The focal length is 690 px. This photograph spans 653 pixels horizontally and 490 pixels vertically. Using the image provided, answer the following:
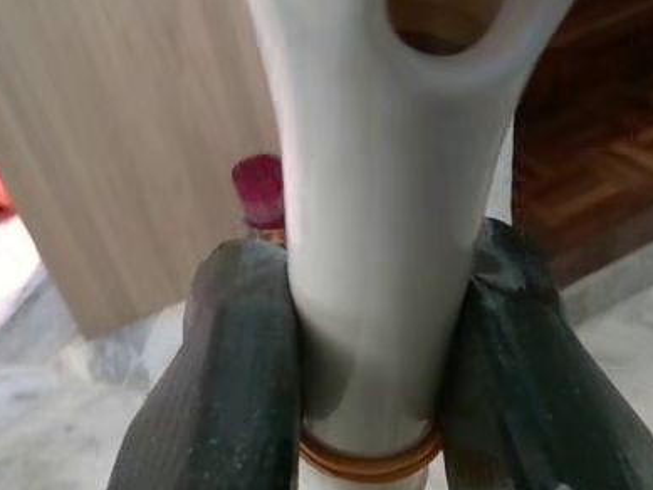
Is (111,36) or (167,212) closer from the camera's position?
(111,36)

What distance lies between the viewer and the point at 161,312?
129.4cm

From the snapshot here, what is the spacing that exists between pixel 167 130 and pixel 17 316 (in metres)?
0.545

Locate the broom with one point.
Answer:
(398,84)

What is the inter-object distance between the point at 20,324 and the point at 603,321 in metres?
1.064

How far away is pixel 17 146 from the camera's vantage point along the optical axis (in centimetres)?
102.0

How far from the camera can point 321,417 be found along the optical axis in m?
0.087

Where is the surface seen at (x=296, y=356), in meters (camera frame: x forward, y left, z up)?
(0.074, 0.003, -0.012)

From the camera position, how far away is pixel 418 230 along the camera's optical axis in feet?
0.222

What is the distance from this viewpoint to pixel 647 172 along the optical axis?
1.067 metres

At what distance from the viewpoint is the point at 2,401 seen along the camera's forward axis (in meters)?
1.182

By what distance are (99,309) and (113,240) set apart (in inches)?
5.67

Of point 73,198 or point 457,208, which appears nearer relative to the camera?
point 457,208

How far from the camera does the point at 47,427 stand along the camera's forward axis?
1122 mm

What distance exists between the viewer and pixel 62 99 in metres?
1.013

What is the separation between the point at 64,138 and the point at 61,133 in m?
0.010

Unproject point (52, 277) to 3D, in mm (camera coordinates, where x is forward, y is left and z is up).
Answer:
(1165, 466, -55)
